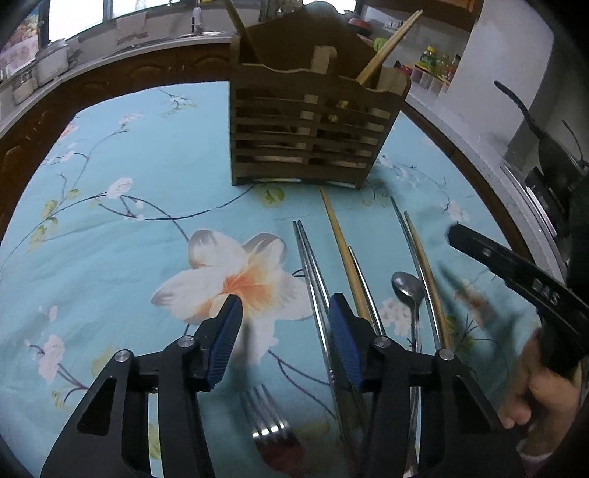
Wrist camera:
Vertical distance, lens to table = 0.149 meters
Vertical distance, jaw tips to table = 0.022 meters
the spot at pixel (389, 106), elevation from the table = 0.099 meters
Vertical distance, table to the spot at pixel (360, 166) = 0.027 meters
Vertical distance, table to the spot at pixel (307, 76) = 0.108 meters
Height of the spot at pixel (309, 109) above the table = 0.081 meters
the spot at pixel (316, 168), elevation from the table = 0.020 meters
